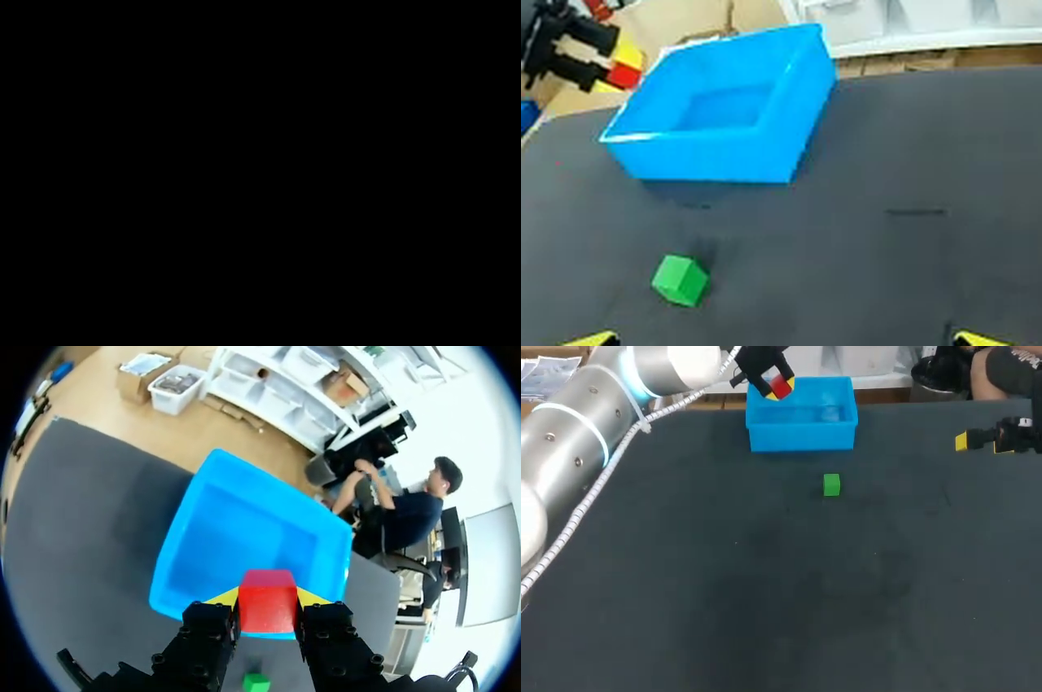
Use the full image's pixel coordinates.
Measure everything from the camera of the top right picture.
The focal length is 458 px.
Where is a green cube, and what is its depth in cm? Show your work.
Pixel: (677, 280)
Edges: (656, 267), (705, 291)
Span in pixels = √((705 − 656)² + (291 − 267)²) = 55 px
Physical span ≈ 4.5 cm
Distance from the camera = focal length × physical span / span in pixels = 458 × 4.5 / 55 = 37.5 cm
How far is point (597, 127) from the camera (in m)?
0.666
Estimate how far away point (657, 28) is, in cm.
287.1
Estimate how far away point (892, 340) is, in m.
0.280
